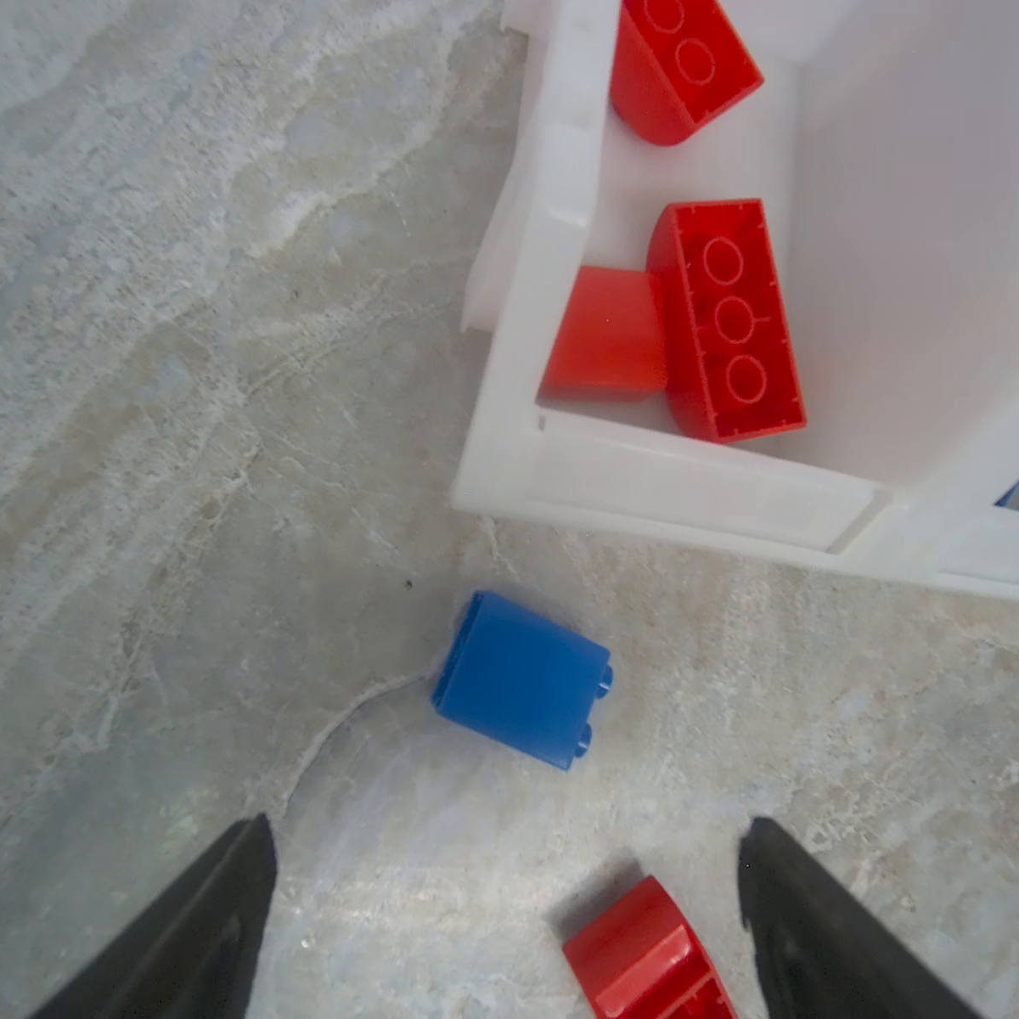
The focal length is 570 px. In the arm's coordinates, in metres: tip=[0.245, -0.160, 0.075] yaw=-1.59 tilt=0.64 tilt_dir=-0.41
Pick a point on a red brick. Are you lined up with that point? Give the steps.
Red brick: at (644, 958)
Going straight down, the gripper lands at: (445, 743)
Offset right in the image ~ 0.048 m
Offset up in the image ~ -0.049 m
Image right, in the arm's axes = (cos(yaw), sin(yaw)) = (cos(-1.59), sin(-1.59)) = (-0.019, -1.000)
Image up, in the arm's axes = (-sin(yaw), cos(yaw)) = (1.000, -0.019)
Move = offset right * image right + offset up * image up = 0.048 * (-0.019, -1.000) + (-0.049) * (1.000, -0.019) = (-0.050, -0.047) m
Target = tip + move = (0.245, -0.160) + (-0.050, -0.047) = (0.195, -0.207) m
Distance to move = sqrt((-0.050)**2 + (-0.047)**2) = 0.069 m
Lined up (within 0.02 m)? 0.069 >= 0.02, so no
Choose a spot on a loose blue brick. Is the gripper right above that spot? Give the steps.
Loose blue brick: at (519, 680)
Going straight down, the gripper lands at: (445, 743)
Offset right in the image ~ 0.016 m
Offset up in the image ~ 0.017 m
Image right, in the arm's axes = (cos(yaw), sin(yaw)) = (cos(-1.59), sin(-1.59)) = (-0.019, -1.000)
Image up, in the arm's axes = (-sin(yaw), cos(yaw)) = (1.000, -0.019)
Move = offset right * image right + offset up * image up = 0.016 * (-0.019, -1.000) + 0.017 * (1.000, -0.019) = (0.017, -0.016) m
Target = tip + move = (0.245, -0.160) + (0.017, -0.016) = (0.262, -0.176) m
Distance to move = sqrt(0.017**2 + (-0.016)**2) = 0.023 m
Lined up (within 0.02 m)? 0.023 >= 0.02, so no
